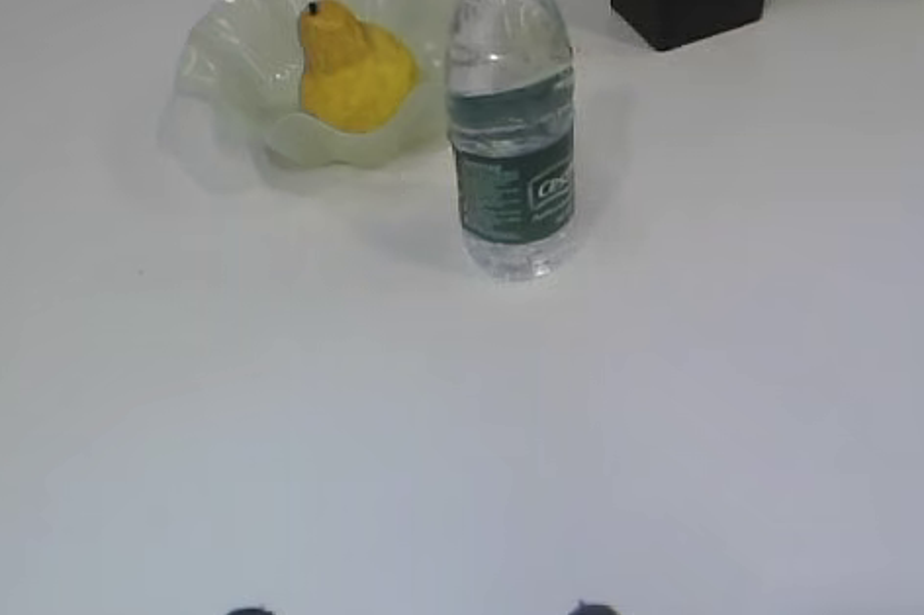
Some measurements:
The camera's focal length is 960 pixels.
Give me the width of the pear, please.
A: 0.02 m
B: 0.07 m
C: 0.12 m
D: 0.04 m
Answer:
B
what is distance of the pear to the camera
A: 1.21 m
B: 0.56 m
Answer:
B
